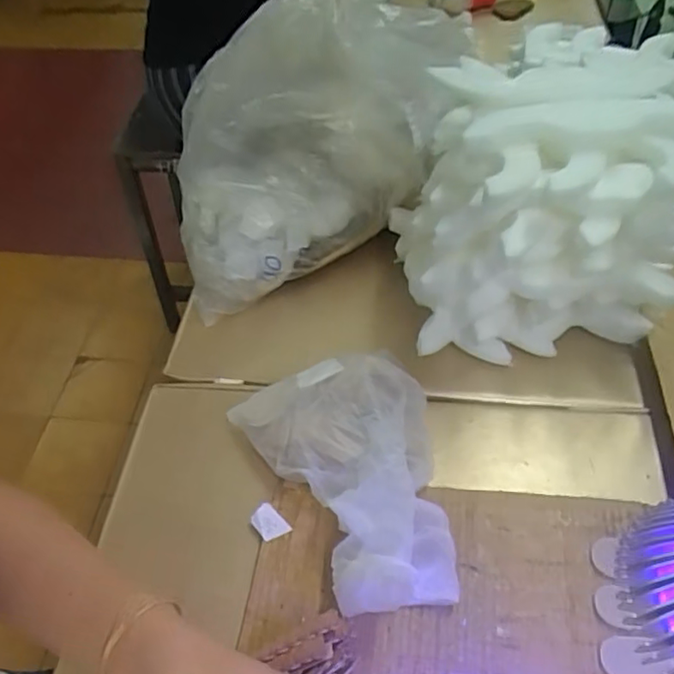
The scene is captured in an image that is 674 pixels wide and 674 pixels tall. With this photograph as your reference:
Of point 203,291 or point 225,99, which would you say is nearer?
point 225,99

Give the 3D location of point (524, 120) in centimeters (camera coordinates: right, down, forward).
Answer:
(14.5, -16.3, 50.3)

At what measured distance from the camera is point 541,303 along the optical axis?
526 mm

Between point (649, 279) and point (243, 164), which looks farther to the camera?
point (243, 164)

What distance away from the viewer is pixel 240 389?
1.775ft

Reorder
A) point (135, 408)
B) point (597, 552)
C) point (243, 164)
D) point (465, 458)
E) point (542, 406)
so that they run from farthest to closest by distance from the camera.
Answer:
point (135, 408) > point (243, 164) > point (542, 406) > point (465, 458) > point (597, 552)

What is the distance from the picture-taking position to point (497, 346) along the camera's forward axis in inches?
21.71

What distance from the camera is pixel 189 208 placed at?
595 mm

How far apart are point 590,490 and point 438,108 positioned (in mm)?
356

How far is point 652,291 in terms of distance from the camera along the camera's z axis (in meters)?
0.51

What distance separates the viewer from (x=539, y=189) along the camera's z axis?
0.48m

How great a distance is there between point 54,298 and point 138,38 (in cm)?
120.0

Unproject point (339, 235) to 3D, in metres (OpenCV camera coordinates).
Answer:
(0.002, -0.095, 0.616)

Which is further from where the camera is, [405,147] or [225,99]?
[405,147]

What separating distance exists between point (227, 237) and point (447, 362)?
0.24m

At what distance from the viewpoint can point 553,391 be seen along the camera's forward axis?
0.54m

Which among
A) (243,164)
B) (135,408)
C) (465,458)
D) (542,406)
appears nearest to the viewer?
(465,458)

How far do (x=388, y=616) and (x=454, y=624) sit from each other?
0.04 meters

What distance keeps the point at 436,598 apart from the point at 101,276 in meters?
1.47

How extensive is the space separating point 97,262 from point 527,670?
1.57 meters

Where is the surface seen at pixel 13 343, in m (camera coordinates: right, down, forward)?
(-0.822, 0.024, 1.526)

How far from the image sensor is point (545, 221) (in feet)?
1.62

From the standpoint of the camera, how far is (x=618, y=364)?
0.57m
